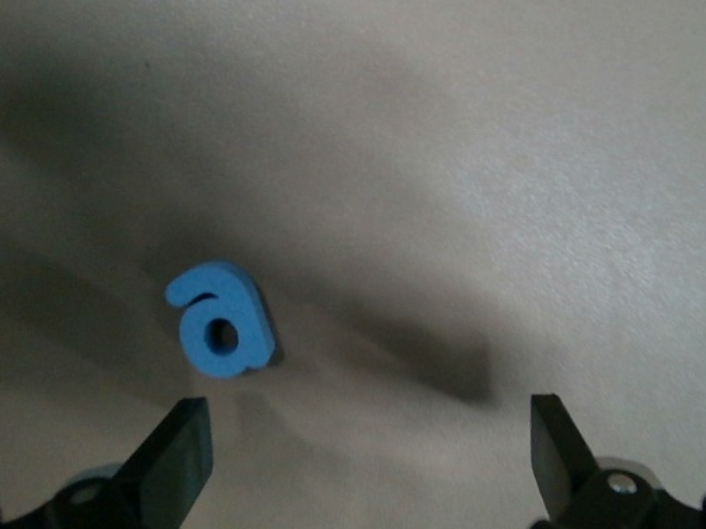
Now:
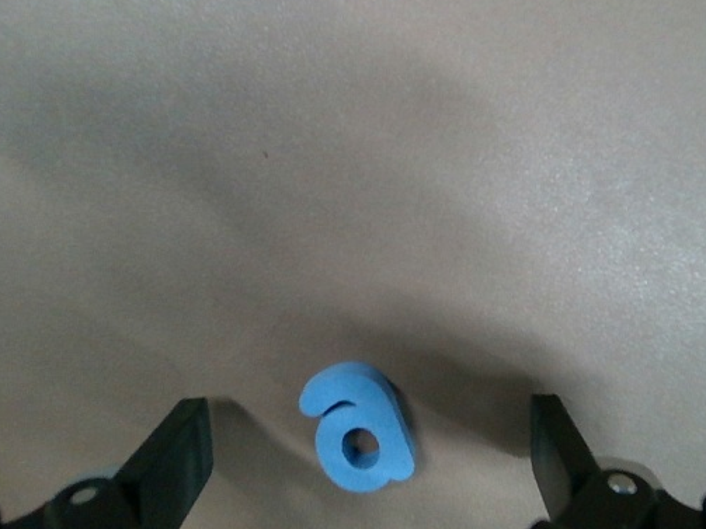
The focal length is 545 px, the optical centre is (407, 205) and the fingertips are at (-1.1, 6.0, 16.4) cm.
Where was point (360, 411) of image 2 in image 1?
[222, 303]
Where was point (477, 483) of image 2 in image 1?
[346, 387]
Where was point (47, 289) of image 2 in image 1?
out of view
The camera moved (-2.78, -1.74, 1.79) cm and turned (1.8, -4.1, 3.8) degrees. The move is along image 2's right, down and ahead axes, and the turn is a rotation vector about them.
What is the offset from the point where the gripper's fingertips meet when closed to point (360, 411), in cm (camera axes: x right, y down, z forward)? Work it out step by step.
Match in image 1: (222, 303)
Lens distortion: small
Corrected for the turn = (222, 303) rotated by (-1.8, 4.1, -3.8) degrees = (271, 329)
Shift in x = 271 − 360 = -89 px
Pixels from centre = 271 − 407 = -136 px
Depth = (focal length × move right − pixels from centre × move ahead) ÷ shift = (545 × (-2.78) − (-136) × 1.79) ÷ (-89) = (-1515.1 − (-243.44)) ÷ (-89) = -1271.66 ÷ (-89) = 14.3 cm
Right of the camera = (x − centre x) × depth ÷ focal length = (360 − 407) × 14.3 ÷ 545 = -1.2 cm
Down from the camera = (y − centre y) × depth ÷ focal length = (411 − 205) × 14.3 ÷ 545 = 5.4 cm
Offset = (right, down, depth) − fingertips = (-1.2, 5.4, 14.3) − (-1.1, 6.0, 16.4) = (-0.1, -0.6, -2.1) cm
Between the fingers? yes
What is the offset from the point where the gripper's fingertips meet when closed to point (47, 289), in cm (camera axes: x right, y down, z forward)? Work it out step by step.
Match in image 1: out of view, so can't triangulate
Depth by eye ≈ 15.0 cm
Right of the camera = (x − centre x) × depth ÷ focal length = (47 − 407) × 15.0 ÷ 545 = -9.9 cm
Down from the camera = (y − centre y) × depth ÷ focal length = (289 − 205) × 15.0 ÷ 545 = 2.3 cm
Offset = (right, down, depth) − fingertips = (-9.9, 2.3, 15.0) − (-1.1, 6.0, 16.4) = (-8.8, -3.7, -1.4) cm
Between the fingers? no
